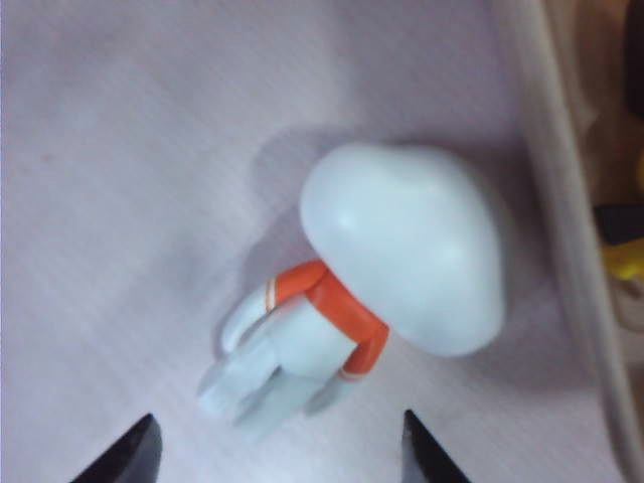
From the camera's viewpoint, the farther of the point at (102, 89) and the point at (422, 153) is the point at (102, 89).
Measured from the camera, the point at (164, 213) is 13 cm away.
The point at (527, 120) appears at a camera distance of 12 cm.
